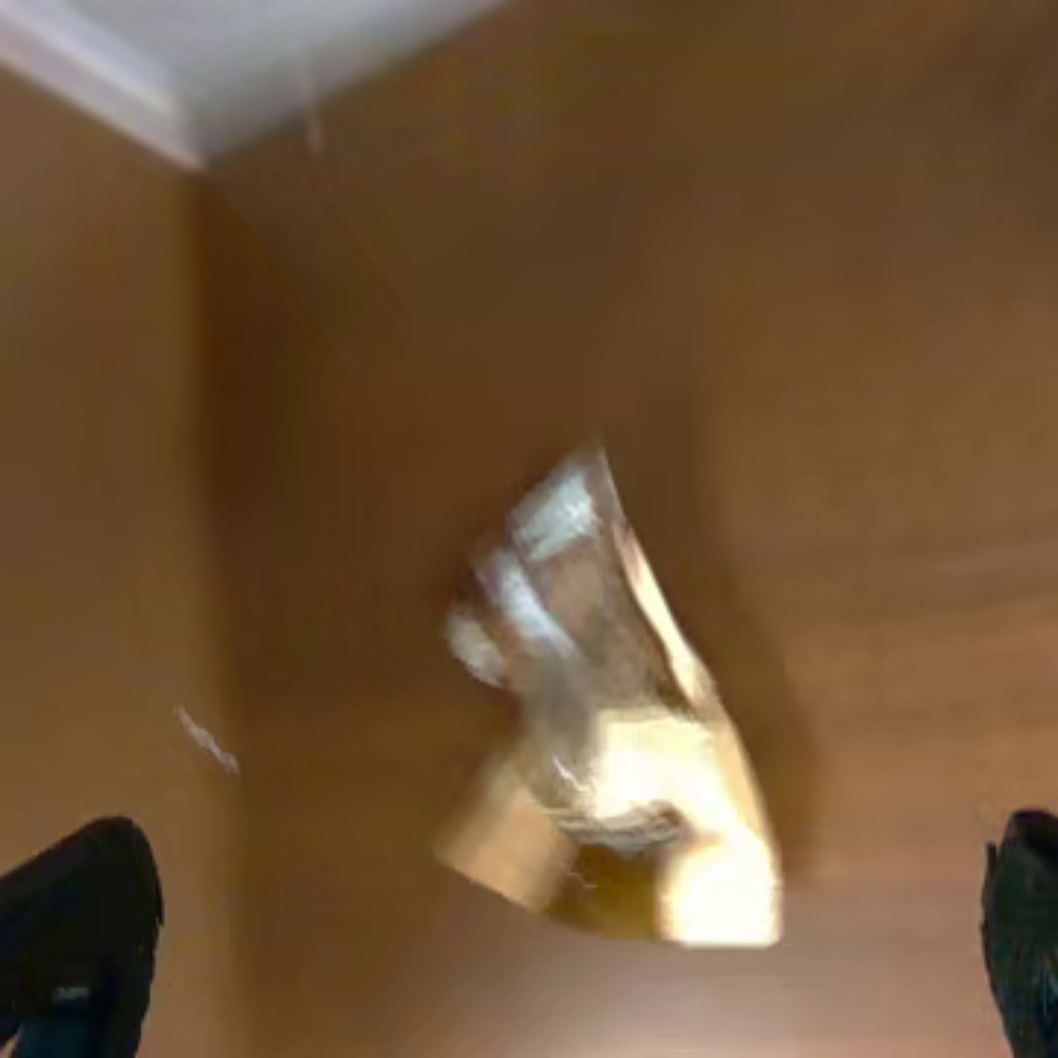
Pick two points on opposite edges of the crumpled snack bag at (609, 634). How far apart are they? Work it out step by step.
Real size ≈ 23.3 cm
Endpoints: (609, 462), (609, 936)
Apparent size = 936 − 462 = 474 px
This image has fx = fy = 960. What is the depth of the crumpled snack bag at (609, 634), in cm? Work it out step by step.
Distance = focal length × real size ÷ apparent size = 960 × 23.3 ÷ 474 = 47.2 cm
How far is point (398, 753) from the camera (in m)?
0.545
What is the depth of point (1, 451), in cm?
53.0
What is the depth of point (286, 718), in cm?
58.6
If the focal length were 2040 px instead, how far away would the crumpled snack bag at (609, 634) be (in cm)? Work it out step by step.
Distance = focal length × real size ÷ apparent size = 2040 × 23.3 ÷ 474 = 100.3 cm
